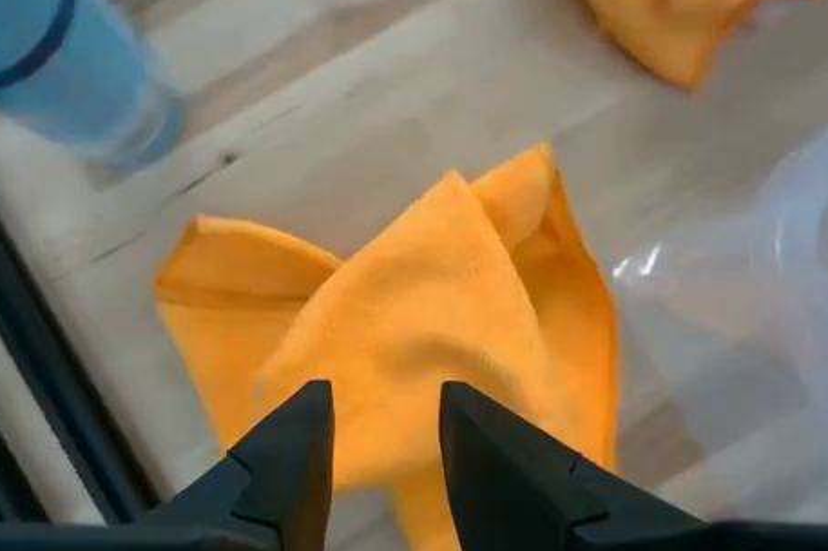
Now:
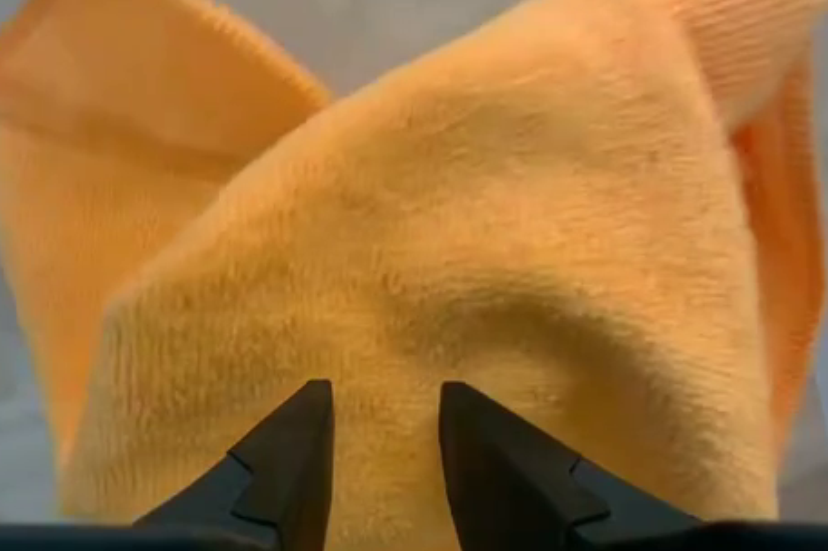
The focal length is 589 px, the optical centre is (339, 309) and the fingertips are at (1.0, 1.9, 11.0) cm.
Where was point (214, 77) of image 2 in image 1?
[286, 269]
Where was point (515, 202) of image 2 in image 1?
[422, 302]
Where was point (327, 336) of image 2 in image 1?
[352, 379]
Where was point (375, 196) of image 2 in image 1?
[363, 308]
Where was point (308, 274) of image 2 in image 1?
[340, 350]
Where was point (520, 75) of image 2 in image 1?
[415, 241]
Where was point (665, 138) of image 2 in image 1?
[481, 262]
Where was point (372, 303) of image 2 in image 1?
[369, 360]
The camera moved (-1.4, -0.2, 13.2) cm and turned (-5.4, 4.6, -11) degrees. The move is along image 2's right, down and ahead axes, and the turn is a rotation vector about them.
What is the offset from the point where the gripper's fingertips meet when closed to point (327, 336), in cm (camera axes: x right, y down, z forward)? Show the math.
In image 1: (352, 379)
Lens distortion: small, but the point shifts too little to triangulate reliably
Depth by eye ≈ 11.7 cm
Right of the camera = (x − centre x) × depth ÷ focal length = (327 − 339) × 11.7 ÷ 589 = -0.2 cm
Down from the camera = (y − centre y) × depth ÷ focal length = (336 − 309) × 11.7 ÷ 589 = 0.5 cm
Offset = (right, down, depth) − fingertips = (-0.2, 0.5, 11.7) − (1.0, 1.9, 11.0) = (-1.2, -1.4, 0.7) cm
Between the fingers? maybe
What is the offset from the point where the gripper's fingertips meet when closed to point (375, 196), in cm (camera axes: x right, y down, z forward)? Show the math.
In image 1: (363, 308)
Lens distortion: small
Corrected for the turn = (363, 308) rotated by (5.4, -4.6, 11) degrees = (321, 253)
Shift in y = 253 − 196 = 57 px
Pixels from centre = 253 − 309 = -56 px
Depth = (focal length × move down − pixels from centre × move ahead) ÷ shift = (589 × (-0.2) − (-56) × 13.2) ÷ 57 = (-117.8 − (-739.2)) ÷ 57 = 621.4 ÷ 57 = 10.9 cm
Right of the camera = (x − centre x) × depth ÷ focal length = (375 − 339) × 10.9 ÷ 589 = 0.7 cm
Down from the camera = (y − centre y) × depth ÷ focal length = (196 − 309) × 10.9 ÷ 589 = -2.1 cm
Offset = (right, down, depth) − fingertips = (0.7, -2.1, 10.9) − (1.0, 1.9, 11.0) = (-0.3, -4.0, -0.1) cm
Between the fingers? no
